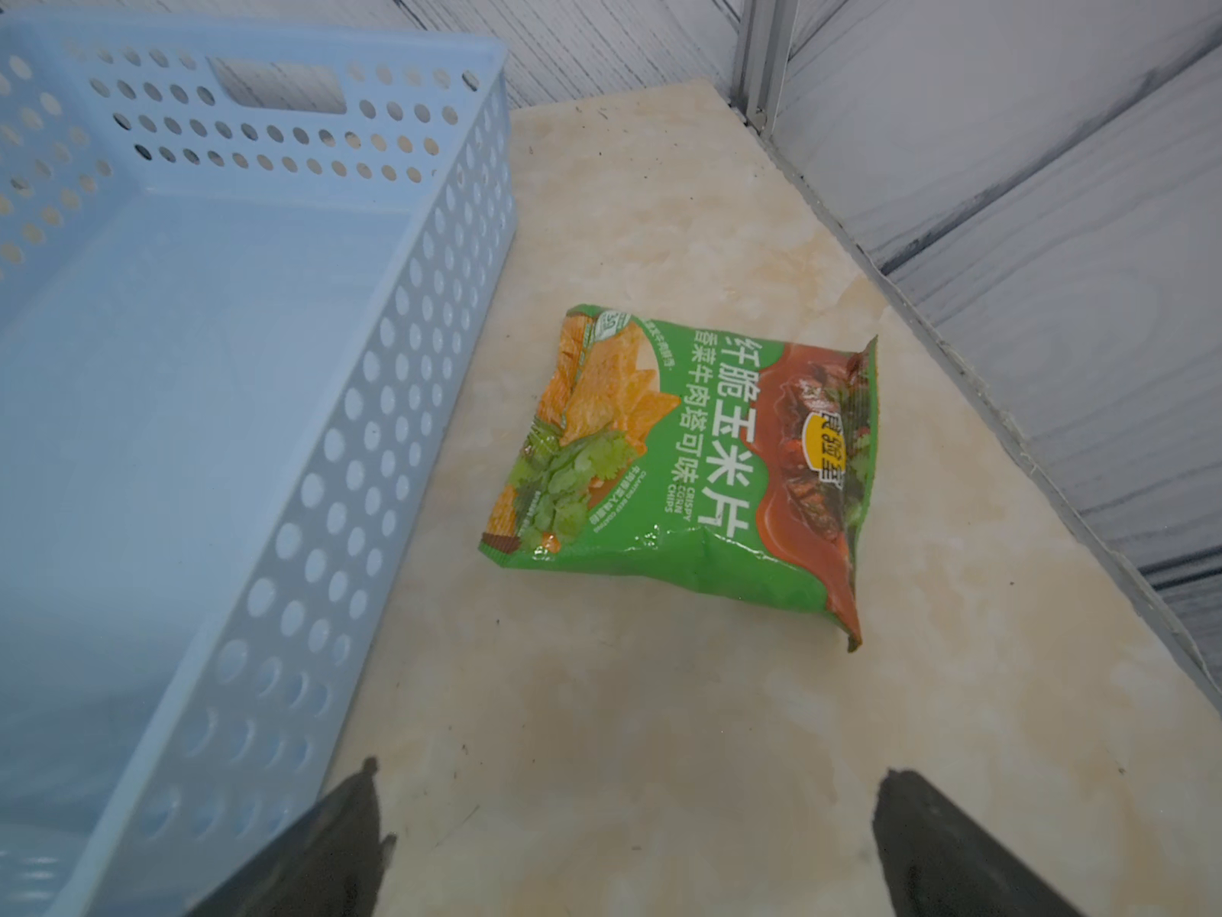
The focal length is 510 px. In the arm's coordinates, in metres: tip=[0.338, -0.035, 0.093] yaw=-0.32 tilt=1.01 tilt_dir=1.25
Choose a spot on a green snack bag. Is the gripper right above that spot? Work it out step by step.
Green snack bag: at (705, 475)
Going straight down, the gripper lands at: (637, 800)
Offset right in the image ≈ 0.022 m
Offset up in the image ≈ 0.086 m
Image right, in the arm's axes = (cos(yaw), sin(yaw)) = (cos(-0.32), sin(-0.32)) = (0.949, -0.315)
Image up, in the arm's axes = (-sin(yaw), cos(yaw)) = (0.315, 0.949)
Move = offset right × image right + offset up × image up = 0.022 × (0.949, -0.315) + 0.086 × (0.315, 0.949) = (0.048, 0.075) m
Target = tip + move = (0.338, -0.035) + (0.048, 0.075) = (0.386, 0.040) m
Distance to move = √(0.048² + 0.075²) = 0.089 m
Lined up (within 0.02 m)? 0.089 ≥ 0.02, so no
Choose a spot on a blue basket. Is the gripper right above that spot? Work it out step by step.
Blue basket: at (113, 357)
Going straight down, the gripper lands at: (637, 800)
Offset right in the image ≈ -0.245 m
Offset up in the image ≈ 0.165 m
Image right, in the arm's axes = (cos(yaw), sin(yaw)) = (cos(-0.32), sin(-0.32)) = (0.949, -0.315)
Image up, in the arm's axes = (-sin(yaw), cos(yaw)) = (0.315, 0.949)
Move = offset right × image right + offset up × image up = -0.245 × (0.949, -0.315) + 0.165 × (0.315, 0.949) = (-0.181, 0.234) m
Target = tip + move = (0.338, -0.035) + (-0.181, 0.234) = (0.157, 0.199) m
Distance to move = √((-0.181)² + 0.234²) = 0.296 m
Lined up (within 0.02 m)? 0.296 ≥ 0.02, so no
